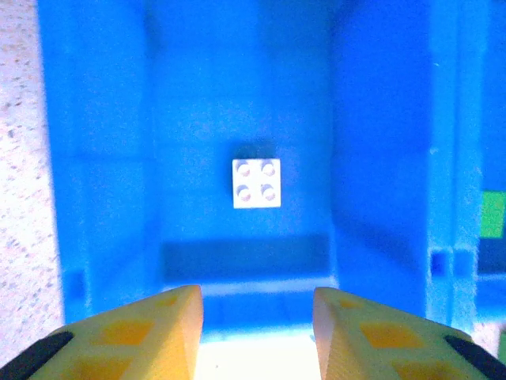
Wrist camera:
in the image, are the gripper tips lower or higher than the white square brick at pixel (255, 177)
Lower
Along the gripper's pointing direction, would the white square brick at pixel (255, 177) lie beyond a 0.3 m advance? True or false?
False
